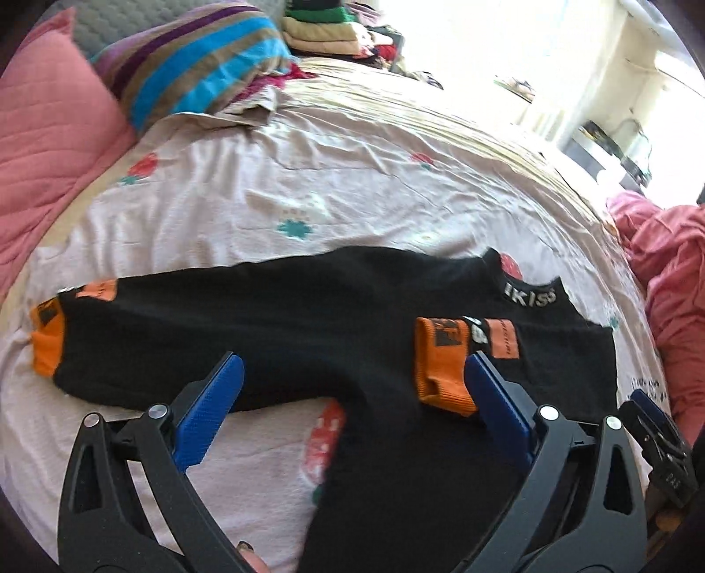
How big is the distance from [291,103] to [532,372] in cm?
64.1

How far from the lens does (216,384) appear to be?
0.084 m

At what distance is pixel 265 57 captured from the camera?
0.461 m

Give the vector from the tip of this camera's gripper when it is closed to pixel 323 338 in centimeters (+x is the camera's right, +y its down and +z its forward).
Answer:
(-2.2, 0.9, 7.6)

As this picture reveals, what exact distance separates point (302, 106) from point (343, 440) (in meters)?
0.601

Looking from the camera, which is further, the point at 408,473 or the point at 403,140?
the point at 403,140

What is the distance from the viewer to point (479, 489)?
150 mm

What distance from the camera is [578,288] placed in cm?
36.2

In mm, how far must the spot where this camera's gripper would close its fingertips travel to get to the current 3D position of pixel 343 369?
55

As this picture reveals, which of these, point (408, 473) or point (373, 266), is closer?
point (408, 473)

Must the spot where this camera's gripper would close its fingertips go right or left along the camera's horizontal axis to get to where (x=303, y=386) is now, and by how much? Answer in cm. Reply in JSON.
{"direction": "left", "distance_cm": 3.2}

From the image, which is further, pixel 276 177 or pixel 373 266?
pixel 276 177

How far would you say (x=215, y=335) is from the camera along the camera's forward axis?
0.180 m

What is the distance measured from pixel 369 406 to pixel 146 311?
18.7 centimetres

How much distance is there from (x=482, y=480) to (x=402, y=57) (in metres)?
2.671

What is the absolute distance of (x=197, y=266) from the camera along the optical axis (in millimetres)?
225

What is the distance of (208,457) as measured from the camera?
0.456 feet

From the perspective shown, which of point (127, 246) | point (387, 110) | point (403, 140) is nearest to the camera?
point (127, 246)

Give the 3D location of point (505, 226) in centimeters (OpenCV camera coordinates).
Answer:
(25.7, -9.2, 39.8)

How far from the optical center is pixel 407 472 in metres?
0.153

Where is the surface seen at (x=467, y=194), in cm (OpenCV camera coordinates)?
(19.6, -14.8, 41.7)

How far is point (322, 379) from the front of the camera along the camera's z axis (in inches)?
6.88

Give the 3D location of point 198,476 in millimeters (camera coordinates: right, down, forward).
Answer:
(-105, 133, 127)

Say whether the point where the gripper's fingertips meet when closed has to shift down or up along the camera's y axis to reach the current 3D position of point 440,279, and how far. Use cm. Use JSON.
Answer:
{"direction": "up", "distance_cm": 3.7}

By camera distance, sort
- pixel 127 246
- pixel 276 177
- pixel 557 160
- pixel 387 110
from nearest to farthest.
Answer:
pixel 127 246
pixel 276 177
pixel 387 110
pixel 557 160

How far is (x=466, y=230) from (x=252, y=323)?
0.989ft

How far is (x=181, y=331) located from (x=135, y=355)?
0.153ft
